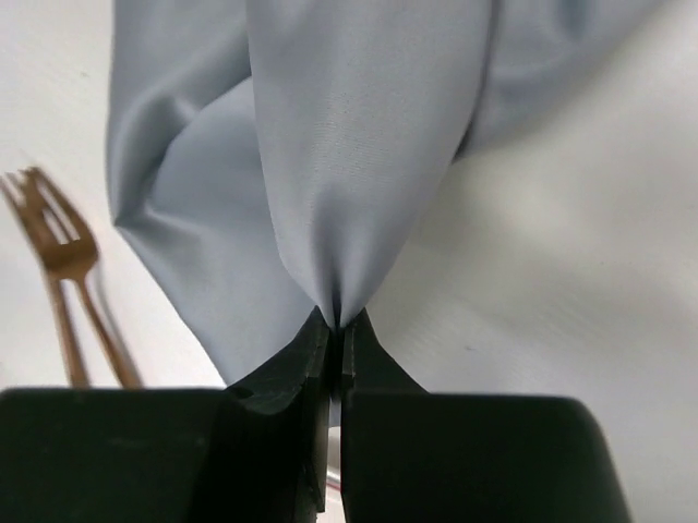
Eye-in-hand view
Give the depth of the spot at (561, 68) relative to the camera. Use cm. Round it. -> 14
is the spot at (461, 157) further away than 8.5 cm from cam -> yep
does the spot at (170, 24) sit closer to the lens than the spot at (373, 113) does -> nope
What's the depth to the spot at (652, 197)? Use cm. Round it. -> 14
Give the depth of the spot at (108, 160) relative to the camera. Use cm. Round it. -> 19
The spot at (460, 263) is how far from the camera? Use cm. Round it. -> 17
